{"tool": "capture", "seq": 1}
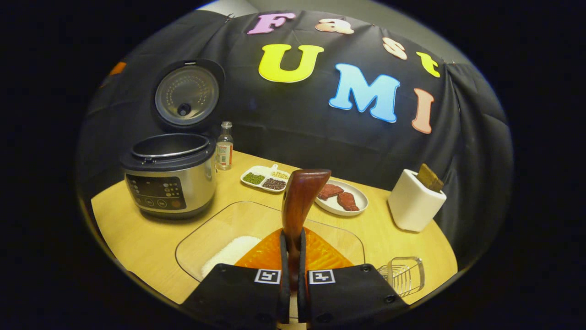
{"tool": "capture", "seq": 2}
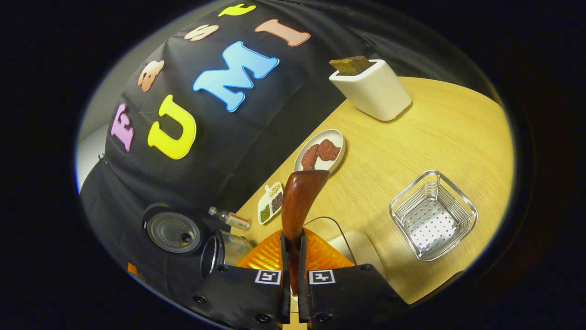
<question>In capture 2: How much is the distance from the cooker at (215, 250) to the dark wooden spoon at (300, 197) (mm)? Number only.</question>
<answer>348</answer>
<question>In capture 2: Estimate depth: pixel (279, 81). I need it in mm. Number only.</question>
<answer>573</answer>
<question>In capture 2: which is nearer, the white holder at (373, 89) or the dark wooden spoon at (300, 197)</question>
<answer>dark wooden spoon</answer>
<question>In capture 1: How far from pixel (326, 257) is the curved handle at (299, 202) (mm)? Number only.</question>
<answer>49</answer>
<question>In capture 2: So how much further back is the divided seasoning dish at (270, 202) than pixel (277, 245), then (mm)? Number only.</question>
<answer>453</answer>
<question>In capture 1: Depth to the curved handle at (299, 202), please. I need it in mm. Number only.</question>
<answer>99</answer>
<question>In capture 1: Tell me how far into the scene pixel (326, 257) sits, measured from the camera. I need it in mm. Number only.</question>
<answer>79</answer>
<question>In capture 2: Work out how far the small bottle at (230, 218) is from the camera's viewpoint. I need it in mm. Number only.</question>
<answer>528</answer>
